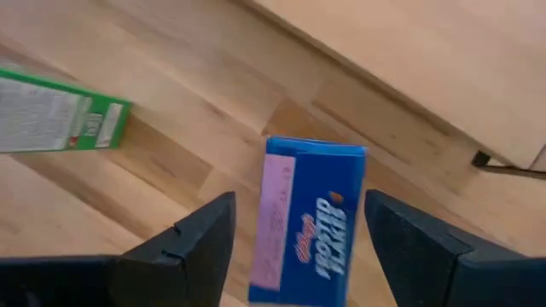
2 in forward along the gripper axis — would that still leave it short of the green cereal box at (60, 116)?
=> Yes.
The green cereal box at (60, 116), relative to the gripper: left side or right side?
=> Left.
